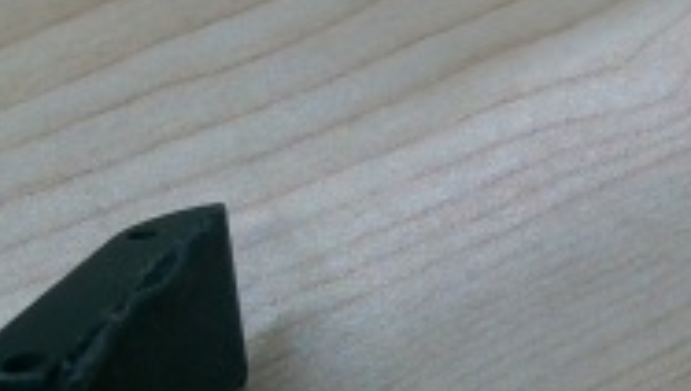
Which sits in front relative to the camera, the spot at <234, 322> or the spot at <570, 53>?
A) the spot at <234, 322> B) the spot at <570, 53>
A
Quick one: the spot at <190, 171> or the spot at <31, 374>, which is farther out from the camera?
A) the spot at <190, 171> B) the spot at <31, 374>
A
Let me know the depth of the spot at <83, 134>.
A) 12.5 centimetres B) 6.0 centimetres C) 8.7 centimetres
A
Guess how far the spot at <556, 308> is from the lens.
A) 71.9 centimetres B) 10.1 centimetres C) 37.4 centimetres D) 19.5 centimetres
B
